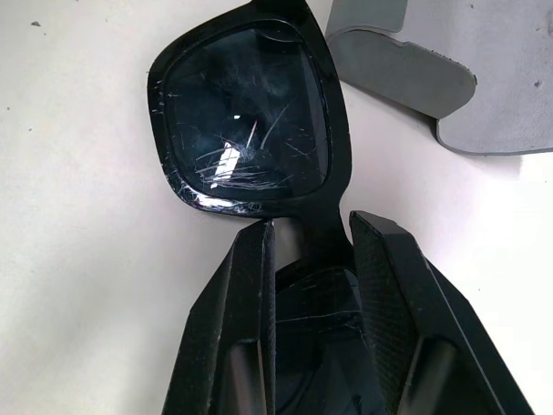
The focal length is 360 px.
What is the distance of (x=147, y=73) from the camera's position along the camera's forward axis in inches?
4.08

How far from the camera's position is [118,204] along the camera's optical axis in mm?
97

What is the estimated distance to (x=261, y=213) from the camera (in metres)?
0.10

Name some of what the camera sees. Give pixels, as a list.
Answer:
- glasses (248, 127)

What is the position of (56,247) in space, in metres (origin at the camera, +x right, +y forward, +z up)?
(-0.055, 0.090, -0.010)

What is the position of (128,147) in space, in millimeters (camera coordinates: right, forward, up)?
(-41, 99, 17)

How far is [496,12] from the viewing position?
15.1 centimetres

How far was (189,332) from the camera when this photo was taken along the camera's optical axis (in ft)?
0.21

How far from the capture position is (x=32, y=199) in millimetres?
89

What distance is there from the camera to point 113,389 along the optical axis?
0.09m

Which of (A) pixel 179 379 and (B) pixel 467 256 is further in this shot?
(B) pixel 467 256

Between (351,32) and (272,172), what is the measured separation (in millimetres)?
50

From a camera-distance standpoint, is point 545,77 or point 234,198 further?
point 545,77

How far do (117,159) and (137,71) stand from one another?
27 mm

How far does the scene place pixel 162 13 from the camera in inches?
4.31

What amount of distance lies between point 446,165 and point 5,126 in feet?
0.48

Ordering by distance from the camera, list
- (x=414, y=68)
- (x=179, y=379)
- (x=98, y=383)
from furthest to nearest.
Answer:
(x=414, y=68)
(x=98, y=383)
(x=179, y=379)

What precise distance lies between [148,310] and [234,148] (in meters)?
0.05
